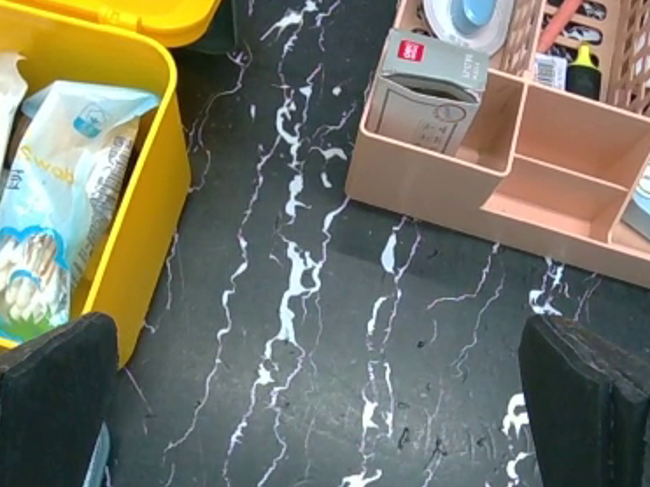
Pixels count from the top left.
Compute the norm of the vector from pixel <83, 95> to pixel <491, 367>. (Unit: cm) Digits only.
28
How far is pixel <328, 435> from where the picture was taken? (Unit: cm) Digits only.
40
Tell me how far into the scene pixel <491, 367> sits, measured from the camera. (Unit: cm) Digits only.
42
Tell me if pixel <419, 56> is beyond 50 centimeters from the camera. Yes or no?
no
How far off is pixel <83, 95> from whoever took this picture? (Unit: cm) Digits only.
35
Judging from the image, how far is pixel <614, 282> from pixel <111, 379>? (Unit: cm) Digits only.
38
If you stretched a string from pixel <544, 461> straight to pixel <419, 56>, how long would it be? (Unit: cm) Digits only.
26
